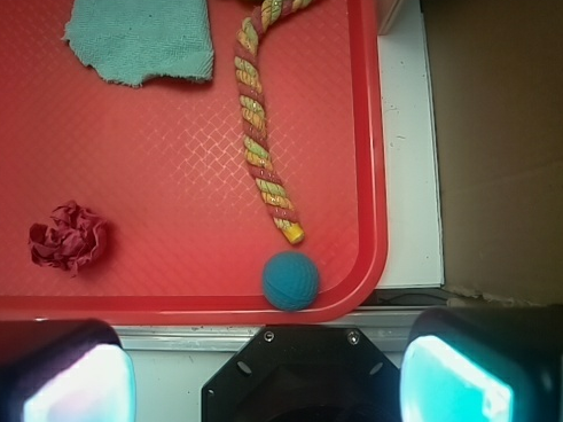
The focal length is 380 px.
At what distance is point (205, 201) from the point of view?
28.2cm

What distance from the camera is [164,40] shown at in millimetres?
285

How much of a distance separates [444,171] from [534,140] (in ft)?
0.323

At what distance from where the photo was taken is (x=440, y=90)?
287mm

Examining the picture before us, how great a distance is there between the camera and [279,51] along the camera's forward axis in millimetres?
296

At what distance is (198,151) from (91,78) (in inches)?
4.23

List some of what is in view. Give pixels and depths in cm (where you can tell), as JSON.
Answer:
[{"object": "red ruffled ball", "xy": [69, 237], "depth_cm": 25.3}, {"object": "blue yarn ball", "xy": [290, 279], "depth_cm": 24.9}, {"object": "multicolored rope", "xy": [257, 122]}, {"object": "teal cloth", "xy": [142, 30], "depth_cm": 28.6}]

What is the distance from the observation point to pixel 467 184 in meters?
0.256

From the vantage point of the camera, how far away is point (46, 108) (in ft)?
0.928

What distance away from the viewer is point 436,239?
0.294 m

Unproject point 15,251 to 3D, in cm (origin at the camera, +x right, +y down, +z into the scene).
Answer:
(-20.6, 3.2, 27.3)

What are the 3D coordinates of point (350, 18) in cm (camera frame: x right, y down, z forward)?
(5.5, -15.3, 30.0)

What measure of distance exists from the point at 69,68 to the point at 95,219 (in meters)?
0.129

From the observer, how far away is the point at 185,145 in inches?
11.21

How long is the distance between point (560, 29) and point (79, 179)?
1.014ft
